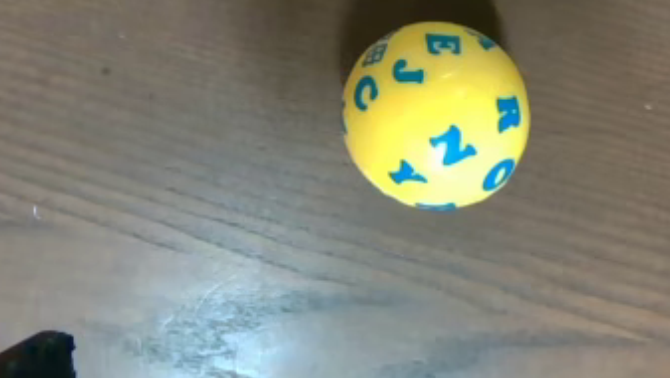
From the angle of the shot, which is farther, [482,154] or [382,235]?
[382,235]

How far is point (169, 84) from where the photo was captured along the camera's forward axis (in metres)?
0.257

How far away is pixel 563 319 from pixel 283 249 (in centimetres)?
12.1

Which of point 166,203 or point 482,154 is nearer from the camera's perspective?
point 482,154

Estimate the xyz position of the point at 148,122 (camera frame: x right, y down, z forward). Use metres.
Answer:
(-0.073, -0.027, 0.259)

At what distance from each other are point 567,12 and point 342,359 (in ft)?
0.557

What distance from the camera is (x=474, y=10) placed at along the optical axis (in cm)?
25.5

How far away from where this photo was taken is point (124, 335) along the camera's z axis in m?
0.269

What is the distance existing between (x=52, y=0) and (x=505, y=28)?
0.180m

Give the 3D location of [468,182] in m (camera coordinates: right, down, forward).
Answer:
(0.043, -0.002, 0.206)

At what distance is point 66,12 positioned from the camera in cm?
25.4

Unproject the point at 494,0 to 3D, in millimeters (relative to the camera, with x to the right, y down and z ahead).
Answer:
(65, -77, 255)

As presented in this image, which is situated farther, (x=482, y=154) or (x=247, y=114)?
(x=247, y=114)

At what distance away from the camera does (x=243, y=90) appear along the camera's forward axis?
0.258 m

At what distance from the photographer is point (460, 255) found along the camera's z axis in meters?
0.267

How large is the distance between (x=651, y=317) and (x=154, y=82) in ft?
0.749

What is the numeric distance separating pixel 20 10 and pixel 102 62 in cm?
3.7

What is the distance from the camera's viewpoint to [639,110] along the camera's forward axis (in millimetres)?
261

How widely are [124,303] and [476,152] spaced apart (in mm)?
155

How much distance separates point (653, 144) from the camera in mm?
263

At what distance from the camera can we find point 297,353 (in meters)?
0.271
